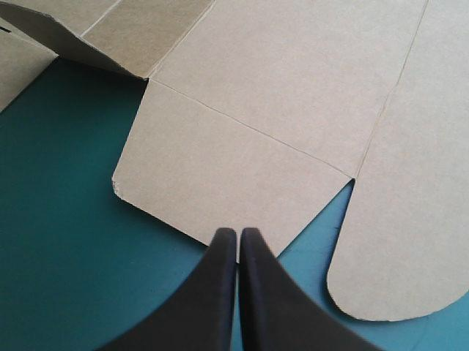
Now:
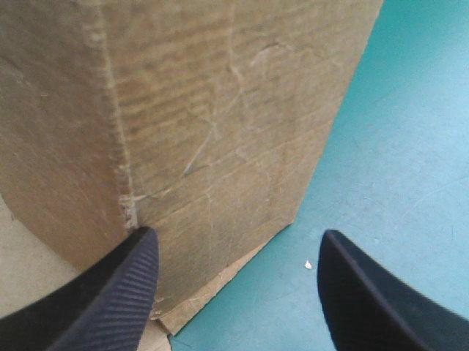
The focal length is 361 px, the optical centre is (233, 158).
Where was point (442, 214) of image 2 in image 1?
[348, 21]
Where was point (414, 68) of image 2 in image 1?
out of view
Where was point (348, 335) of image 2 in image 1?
on the gripper
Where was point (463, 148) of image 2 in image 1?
out of view
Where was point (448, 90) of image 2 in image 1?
out of view
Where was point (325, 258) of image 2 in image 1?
on the gripper
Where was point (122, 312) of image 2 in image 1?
on the gripper
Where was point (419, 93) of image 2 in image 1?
out of view
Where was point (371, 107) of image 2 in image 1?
out of view
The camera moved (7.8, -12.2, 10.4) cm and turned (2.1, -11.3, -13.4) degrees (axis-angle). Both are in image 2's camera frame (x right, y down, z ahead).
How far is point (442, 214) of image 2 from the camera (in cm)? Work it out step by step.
In image 1: (348, 21)
Lens distortion: small
With the camera's turn undone = (348, 21) rotated by (-2.1, 11.3, 13.4) degrees = (461, 65)
Shift in y = 65 - 214 = -149 px
Pixels from centre = 65 - 158 = -93 px
Depth = (focal length · move down - pixels from centre · move ahead) / shift = (361 · (-12.2) - (-93) · 10.4) / (-149) = (-4404.2 - (-967.2)) / (-149) = -3437 / (-149) = 23.1 cm
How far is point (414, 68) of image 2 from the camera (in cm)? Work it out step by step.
In image 1: out of view, so can't triangulate
Estimated depth ≈ 30.3 cm
